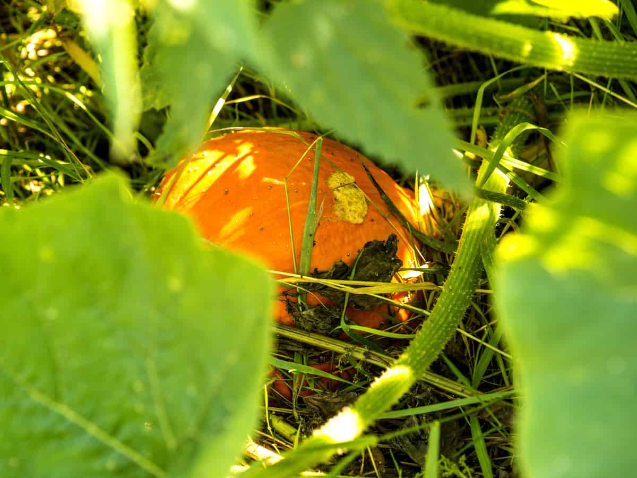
Question: Less than 200 centimetres between the lens and the orange pumpkin? (Y/N)
Answer: Y.

Question: Depth of pixel (345, 216) from the viewer? Tell me briefly.
Answer: It's 87 centimetres away.

Question: I need the actual distance from the green grass blade @ (310, 216) to the orange pumpkin @ (263, 207), not the on-screen one. Tell me briefly.
Answer: That's roughly 4 centimetres.

Question: Find the distance between pixel (65, 392) and pixel (345, 216). Tell me briefly.
Answer: Looks like 33 centimetres.

Question: At what distance from the camera does pixel (65, 392) appear? Tell me briefly.
Answer: The camera is 61 centimetres from pixel (65, 392).

